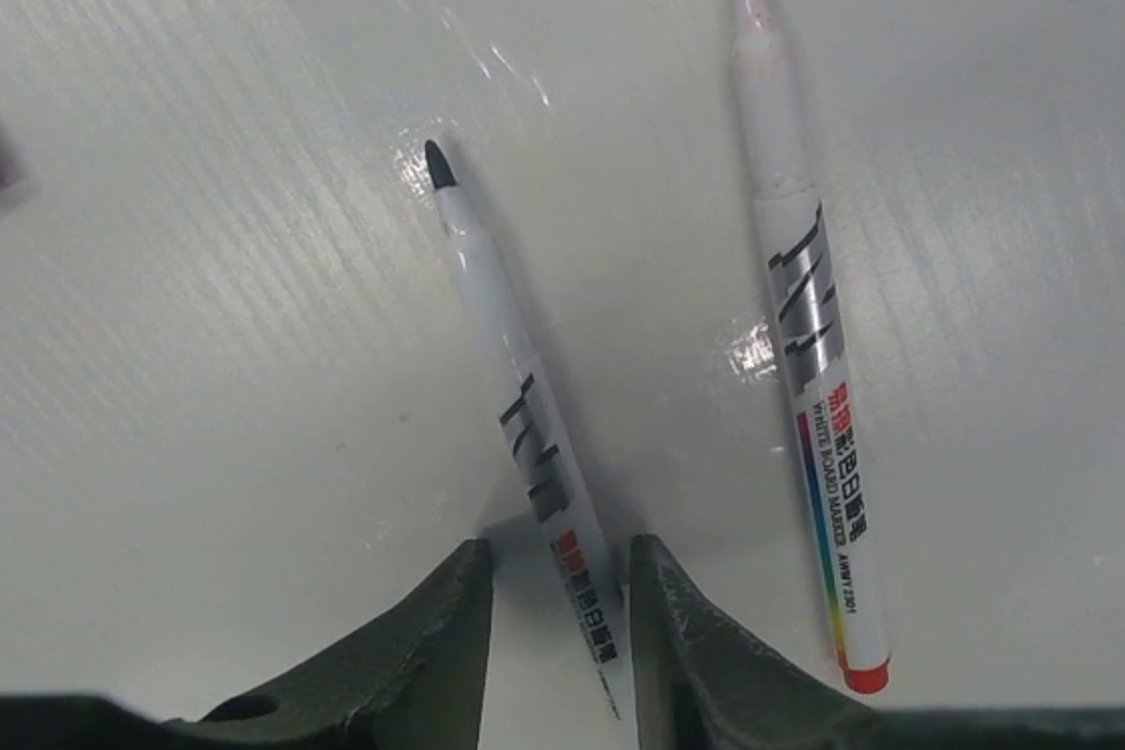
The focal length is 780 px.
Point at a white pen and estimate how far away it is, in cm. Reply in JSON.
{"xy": [805, 325], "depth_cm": 12.5}
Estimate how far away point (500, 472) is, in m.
0.142
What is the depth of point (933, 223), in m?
0.123
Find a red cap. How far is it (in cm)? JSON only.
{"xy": [863, 680], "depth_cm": 15.3}
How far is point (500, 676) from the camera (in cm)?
16.3
